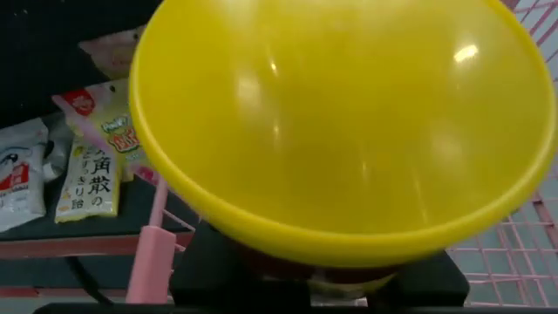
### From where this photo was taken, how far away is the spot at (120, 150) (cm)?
40.5 cm

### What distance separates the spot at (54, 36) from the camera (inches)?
18.8 in

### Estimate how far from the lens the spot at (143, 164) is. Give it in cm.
42.1 cm

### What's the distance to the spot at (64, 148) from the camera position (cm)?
59.9 cm

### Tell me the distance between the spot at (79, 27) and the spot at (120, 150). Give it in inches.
8.8 in

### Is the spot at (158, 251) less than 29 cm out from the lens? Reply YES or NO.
YES

